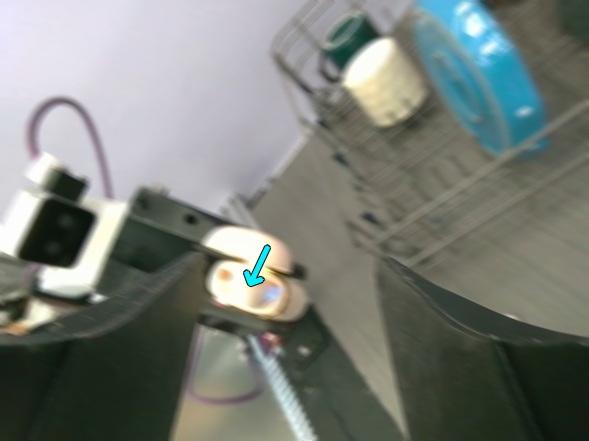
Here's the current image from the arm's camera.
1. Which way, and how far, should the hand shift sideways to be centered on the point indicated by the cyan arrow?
Left 1.9 cm
